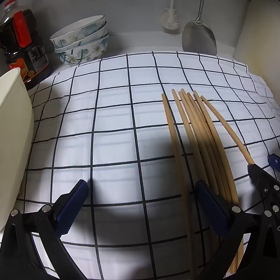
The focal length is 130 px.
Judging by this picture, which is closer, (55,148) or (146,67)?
(55,148)

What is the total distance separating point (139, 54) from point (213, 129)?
0.18m

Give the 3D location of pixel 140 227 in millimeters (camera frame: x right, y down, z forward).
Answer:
(1, 74, 94)

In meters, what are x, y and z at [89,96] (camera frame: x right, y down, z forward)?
(-0.073, -0.062, 0.173)

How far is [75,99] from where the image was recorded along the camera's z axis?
0.17 meters

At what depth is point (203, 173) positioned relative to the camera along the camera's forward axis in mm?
115

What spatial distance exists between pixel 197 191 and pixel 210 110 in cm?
11.5

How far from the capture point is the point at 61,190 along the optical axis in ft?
0.35

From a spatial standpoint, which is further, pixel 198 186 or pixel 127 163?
pixel 127 163

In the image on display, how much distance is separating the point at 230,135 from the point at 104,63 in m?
0.22

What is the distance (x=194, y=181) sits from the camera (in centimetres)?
11.4

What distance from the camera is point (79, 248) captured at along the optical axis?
0.260ft

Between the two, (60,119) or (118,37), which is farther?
(118,37)

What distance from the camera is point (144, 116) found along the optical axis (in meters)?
0.15

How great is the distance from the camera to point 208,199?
0.08 metres

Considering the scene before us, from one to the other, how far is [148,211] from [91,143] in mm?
90

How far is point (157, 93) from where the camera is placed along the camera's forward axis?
175 mm
